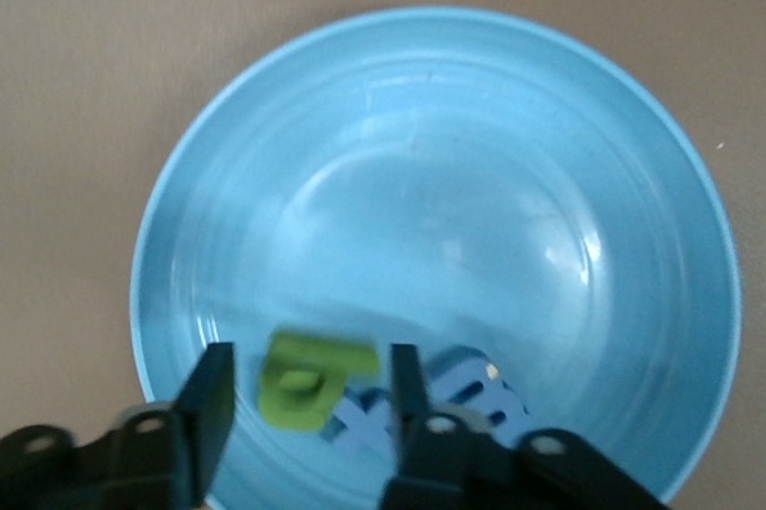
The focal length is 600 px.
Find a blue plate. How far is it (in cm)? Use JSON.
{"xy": [432, 177], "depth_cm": 21.5}
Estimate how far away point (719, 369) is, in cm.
19.3
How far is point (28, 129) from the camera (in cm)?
22.4
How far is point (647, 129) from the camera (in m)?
0.19
